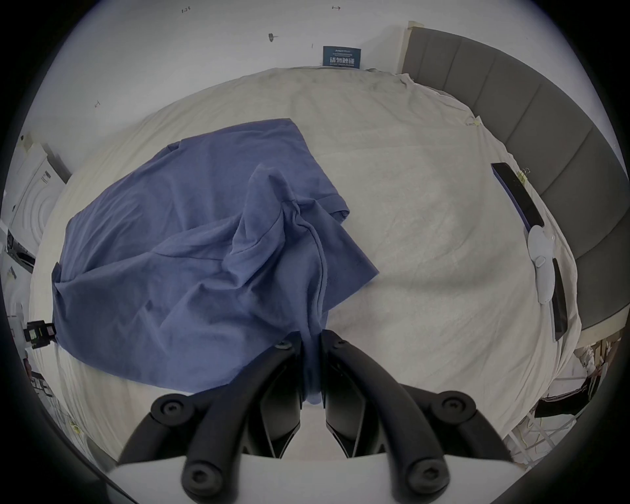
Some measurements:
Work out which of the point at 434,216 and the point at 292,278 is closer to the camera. point at 292,278
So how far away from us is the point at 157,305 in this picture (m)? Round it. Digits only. 0.14
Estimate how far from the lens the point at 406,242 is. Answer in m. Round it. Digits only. 0.17
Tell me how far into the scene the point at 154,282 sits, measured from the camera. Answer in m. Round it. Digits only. 0.15
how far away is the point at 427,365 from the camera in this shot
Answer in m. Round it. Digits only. 0.13
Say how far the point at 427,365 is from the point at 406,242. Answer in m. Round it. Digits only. 0.12
